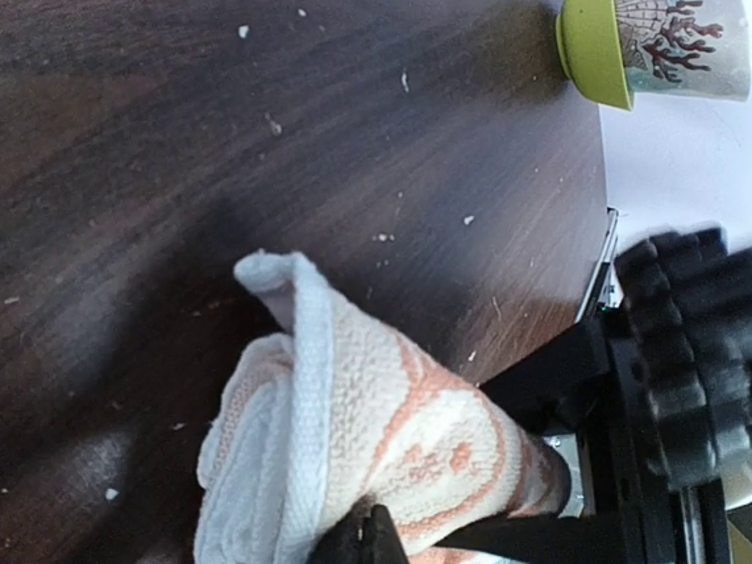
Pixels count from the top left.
Question: Compared to the pinkish-beige towel seen at <339, 413>, is the mug seen at <684, 32> more to the left or to the right in this photo?
(A) left (B) right
Answer: (B)

Question: does moving the pinkish-beige towel seen at <339, 413> to the mug seen at <684, 32> mean bringing it closer to the camera or farther from the camera?
(A) farther (B) closer
Answer: (A)

Question: In image coordinates, must the mug seen at <684, 32> move up or down to reach the pinkish-beige towel seen at <339, 413>?
(A) down (B) up
Answer: (A)

